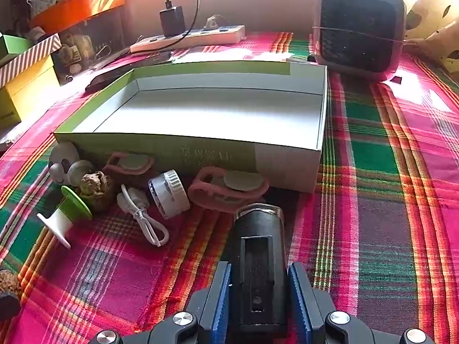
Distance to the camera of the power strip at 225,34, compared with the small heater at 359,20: farther.
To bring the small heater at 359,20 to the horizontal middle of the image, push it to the left.
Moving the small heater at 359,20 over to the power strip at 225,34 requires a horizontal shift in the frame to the left.
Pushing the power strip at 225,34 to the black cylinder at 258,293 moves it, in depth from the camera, closer
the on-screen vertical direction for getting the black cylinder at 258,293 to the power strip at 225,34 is up
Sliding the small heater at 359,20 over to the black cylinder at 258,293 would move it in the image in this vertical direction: down.
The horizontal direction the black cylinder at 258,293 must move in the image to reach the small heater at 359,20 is right.
